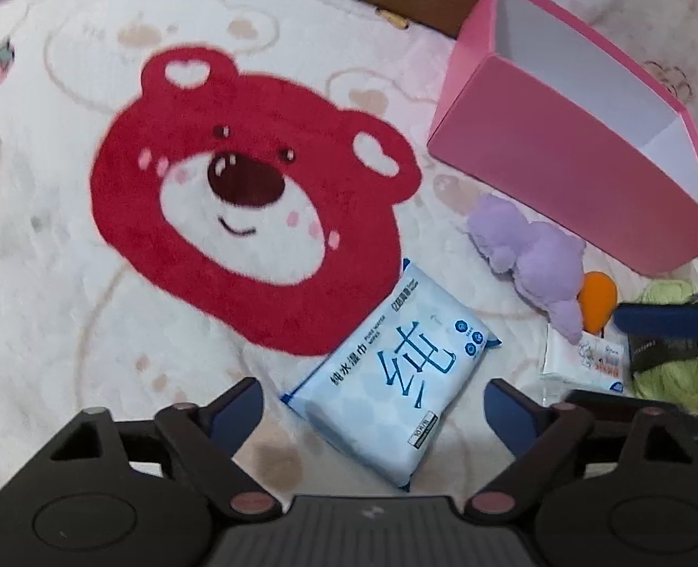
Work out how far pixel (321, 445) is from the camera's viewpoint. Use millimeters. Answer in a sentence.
The depth of pixel (321, 445) is 190mm.

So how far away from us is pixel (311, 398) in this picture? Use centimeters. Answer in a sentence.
The distance between the lens and pixel (311, 398) is 19.7cm.

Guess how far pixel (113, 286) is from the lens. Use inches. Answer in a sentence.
Pixel (113, 286) sits 7.3in from the camera.

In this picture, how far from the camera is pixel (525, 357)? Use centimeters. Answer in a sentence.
Pixel (525, 357) is at a depth of 25.3cm.

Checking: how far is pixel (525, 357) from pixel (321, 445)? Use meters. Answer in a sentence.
The vector from pixel (525, 357) to pixel (321, 445) has a length of 0.149m.

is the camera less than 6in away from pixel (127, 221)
No.

